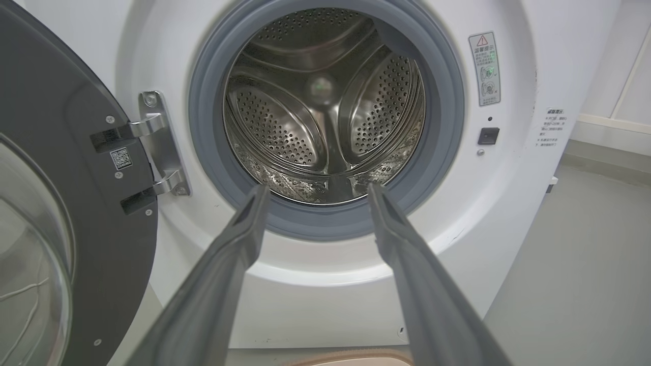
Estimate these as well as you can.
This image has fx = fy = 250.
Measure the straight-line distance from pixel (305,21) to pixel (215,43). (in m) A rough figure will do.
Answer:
Somewhere around 0.38m.
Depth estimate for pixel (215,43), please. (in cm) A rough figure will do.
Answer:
Maybe 27cm.
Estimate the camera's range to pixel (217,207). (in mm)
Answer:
Looks like 371mm.
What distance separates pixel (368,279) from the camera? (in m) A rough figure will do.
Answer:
Approximately 0.42m.
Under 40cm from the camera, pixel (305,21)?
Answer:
No.
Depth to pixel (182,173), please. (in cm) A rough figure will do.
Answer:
Roughly 34cm from the viewpoint.
